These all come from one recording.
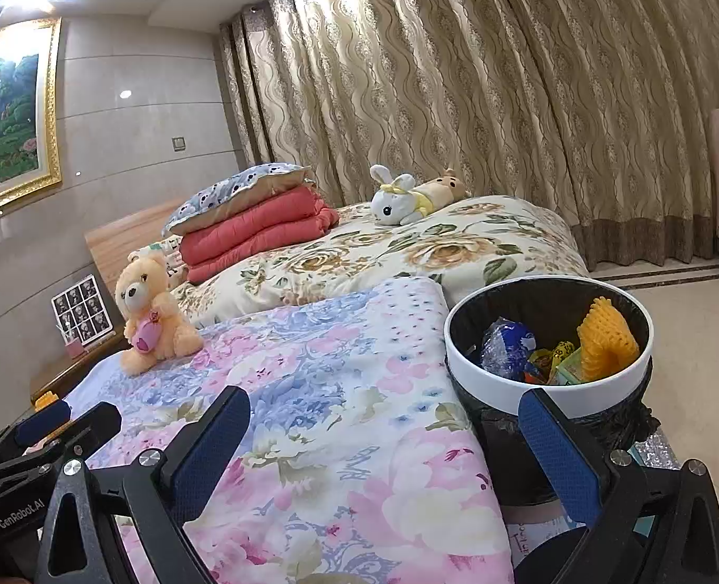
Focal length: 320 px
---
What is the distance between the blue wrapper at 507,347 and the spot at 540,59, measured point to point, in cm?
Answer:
156.5 cm
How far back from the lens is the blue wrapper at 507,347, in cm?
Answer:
28.7 cm
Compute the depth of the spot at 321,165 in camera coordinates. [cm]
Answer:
176.6 cm
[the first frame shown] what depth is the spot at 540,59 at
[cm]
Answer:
106.0 cm
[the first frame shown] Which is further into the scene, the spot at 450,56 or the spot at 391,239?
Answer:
The spot at 450,56
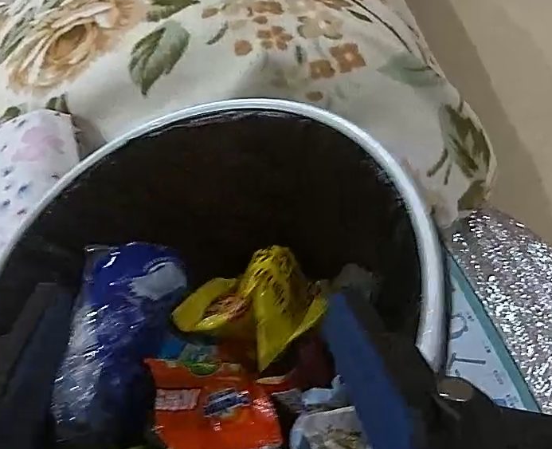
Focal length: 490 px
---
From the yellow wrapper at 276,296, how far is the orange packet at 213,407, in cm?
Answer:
6.2 cm
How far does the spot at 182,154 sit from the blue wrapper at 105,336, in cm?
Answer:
9.6 cm
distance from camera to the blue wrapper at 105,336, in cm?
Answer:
21.1 cm
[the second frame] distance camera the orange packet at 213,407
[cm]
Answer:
22.3 cm
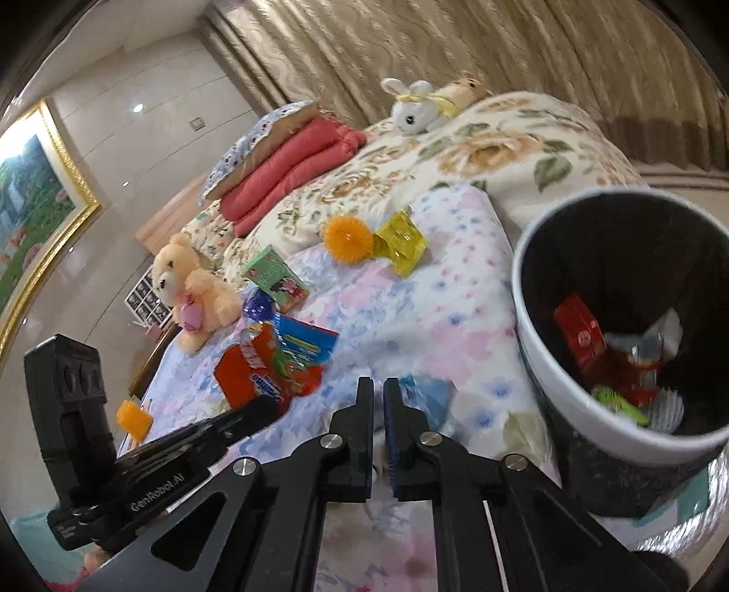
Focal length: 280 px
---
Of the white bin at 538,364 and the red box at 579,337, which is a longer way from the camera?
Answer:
The red box
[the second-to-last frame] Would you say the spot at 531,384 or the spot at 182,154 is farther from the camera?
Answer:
The spot at 531,384
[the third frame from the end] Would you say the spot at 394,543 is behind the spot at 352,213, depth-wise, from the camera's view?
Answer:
No
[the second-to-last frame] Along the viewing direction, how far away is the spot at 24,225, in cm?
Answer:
22.5 cm
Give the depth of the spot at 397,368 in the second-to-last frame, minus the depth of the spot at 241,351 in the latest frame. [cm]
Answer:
-6.3 cm
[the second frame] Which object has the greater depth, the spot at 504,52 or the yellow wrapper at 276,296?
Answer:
The spot at 504,52
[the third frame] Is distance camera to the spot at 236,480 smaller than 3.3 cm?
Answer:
No
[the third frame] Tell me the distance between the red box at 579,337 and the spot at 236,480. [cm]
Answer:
23.1 cm
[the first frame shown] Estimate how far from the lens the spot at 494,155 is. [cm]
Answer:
142.0 cm
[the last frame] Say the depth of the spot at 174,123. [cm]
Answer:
109.6 cm
